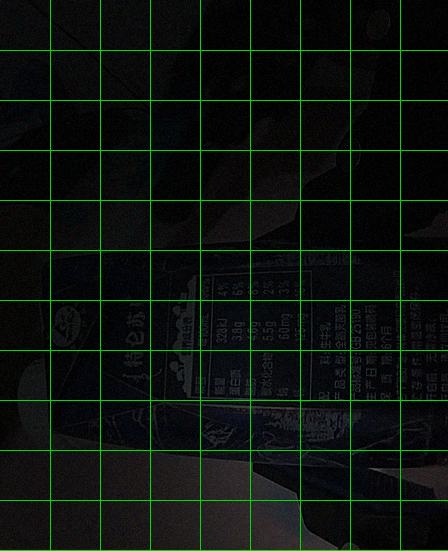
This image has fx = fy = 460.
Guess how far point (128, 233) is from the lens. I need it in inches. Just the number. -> 6.8
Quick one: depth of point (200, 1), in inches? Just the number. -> 23.3
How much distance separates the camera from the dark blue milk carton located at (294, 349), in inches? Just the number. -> 3.5
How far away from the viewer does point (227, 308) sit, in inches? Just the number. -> 3.7
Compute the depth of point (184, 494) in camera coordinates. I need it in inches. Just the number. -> 7.0
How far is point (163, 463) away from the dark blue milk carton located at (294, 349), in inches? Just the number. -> 4.9
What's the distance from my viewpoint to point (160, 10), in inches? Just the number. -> 24.3
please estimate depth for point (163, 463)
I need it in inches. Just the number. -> 7.4
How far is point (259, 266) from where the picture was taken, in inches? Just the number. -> 3.8
